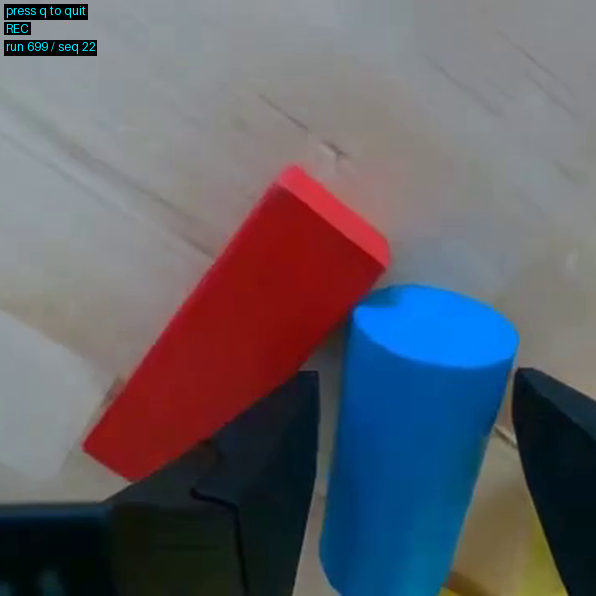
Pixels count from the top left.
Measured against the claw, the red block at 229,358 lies left.
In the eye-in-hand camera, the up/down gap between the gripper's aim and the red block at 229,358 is 9 millimeters up.
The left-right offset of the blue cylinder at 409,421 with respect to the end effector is 4 millimeters left.
